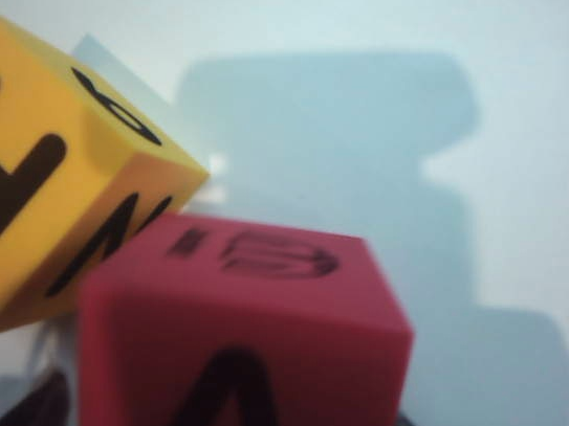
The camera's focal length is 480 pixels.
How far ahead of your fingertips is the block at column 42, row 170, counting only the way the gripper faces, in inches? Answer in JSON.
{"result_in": 0.7}
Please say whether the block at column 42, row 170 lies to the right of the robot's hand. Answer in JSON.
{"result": false}
